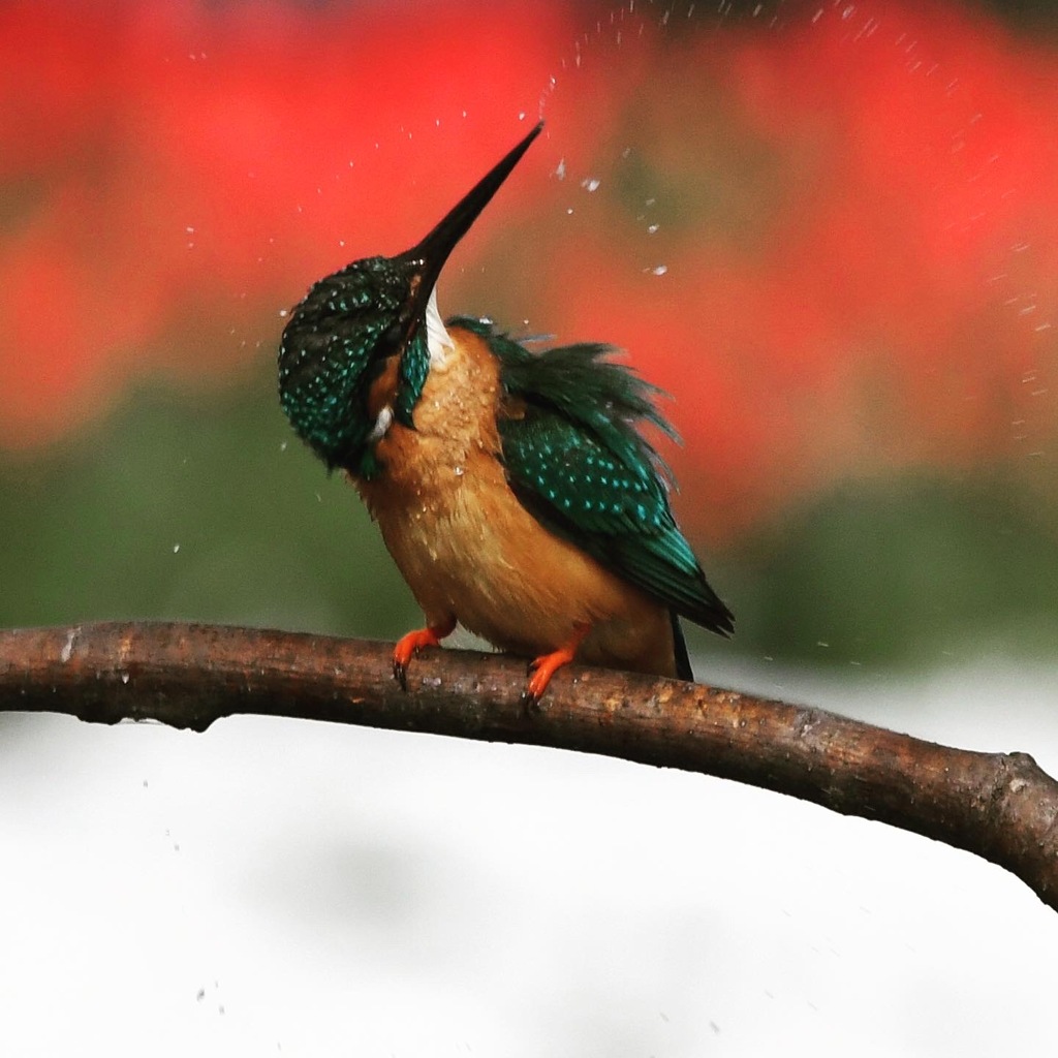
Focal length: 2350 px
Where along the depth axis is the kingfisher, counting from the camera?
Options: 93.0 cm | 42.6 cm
42.6 cm
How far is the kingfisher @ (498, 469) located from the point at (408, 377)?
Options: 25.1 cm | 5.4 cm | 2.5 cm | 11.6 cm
2.5 cm
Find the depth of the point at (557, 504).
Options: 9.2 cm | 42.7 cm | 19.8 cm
42.7 cm
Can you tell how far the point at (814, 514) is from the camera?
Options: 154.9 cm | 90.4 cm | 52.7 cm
52.7 cm
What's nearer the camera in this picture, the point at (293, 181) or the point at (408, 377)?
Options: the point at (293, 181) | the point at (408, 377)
the point at (408, 377)
